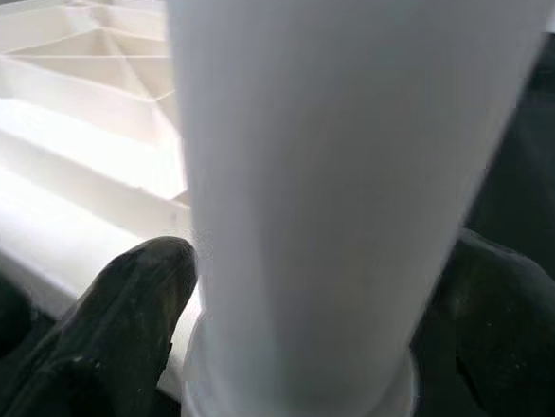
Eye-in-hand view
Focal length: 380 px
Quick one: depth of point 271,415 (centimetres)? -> 7 centimetres
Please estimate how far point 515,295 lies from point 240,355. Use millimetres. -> 49 millimetres
